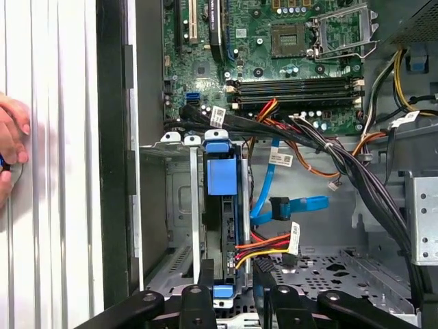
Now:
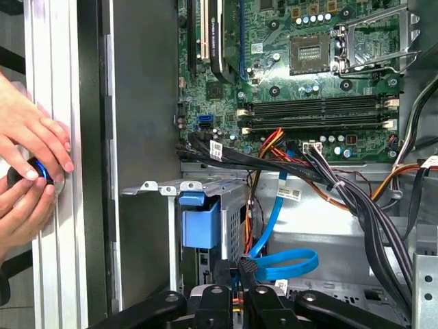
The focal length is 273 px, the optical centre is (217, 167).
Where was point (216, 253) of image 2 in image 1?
[239, 201]
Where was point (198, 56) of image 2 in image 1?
[185, 36]
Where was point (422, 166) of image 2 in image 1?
[392, 127]
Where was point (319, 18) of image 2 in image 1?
[297, 10]
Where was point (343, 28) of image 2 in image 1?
[316, 20]
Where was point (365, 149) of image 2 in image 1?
[338, 123]
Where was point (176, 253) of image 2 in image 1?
[198, 205]
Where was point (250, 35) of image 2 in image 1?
[234, 21]
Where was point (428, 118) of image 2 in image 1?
[382, 98]
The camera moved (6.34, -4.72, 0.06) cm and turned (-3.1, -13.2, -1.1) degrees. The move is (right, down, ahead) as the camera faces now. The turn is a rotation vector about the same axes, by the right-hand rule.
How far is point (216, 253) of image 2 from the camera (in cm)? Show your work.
Same point in image 1: (239, 201)
Lens distortion: small
With the camera's turn undone = (239, 201) rotated by (3.1, 13.2, 1.1) degrees = (304, 188)
Parallax in x = 304 - 216 = 88 px
Pixels from centre = 304 - 217 = 87 px
Depth = (focal length * move right - pixels from centre * move ahead) / parallax = (273 * 6.34 - 87 * 0.06) / 88 = (1730.82 - 5.22) / 88 = 1725.6 / 88 = 19.6 cm
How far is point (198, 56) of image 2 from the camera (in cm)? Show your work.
Same point in image 1: (185, 36)
Lens distortion: small
With the camera's turn undone = (185, 36) rotated by (3.1, 13.2, 1.1) degrees = (251, 17)
Parallax in x = 251 - 198 = 53 px
Pixels from centre = 251 - 217 = 34 px
Depth = (focal length * move right - pixels from centre * move ahead) / parallax = (273 * 6.34 - 34 * 0.06) / 53 = (1730.82 - 2.04) / 53 = 1728.78 / 53 = 32.6 cm
